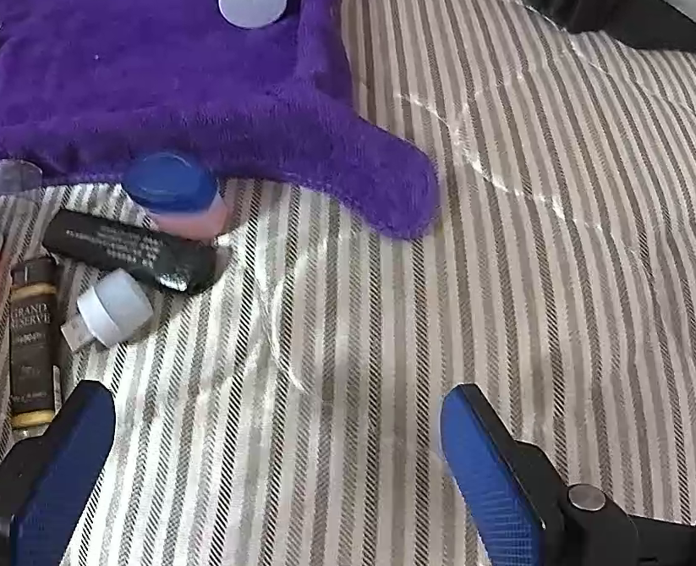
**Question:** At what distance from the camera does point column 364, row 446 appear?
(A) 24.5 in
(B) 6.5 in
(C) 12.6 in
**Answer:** (B)

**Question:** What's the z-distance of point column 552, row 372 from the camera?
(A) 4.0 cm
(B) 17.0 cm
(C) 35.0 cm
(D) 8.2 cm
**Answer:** (B)

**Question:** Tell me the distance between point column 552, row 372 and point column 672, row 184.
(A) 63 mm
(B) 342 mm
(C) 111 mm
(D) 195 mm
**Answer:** (C)

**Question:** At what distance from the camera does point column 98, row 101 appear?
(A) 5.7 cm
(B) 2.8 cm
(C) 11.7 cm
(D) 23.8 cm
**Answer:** (D)

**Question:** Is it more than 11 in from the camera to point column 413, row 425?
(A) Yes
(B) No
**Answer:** (B)

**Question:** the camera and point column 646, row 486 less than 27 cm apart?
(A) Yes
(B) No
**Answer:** (A)

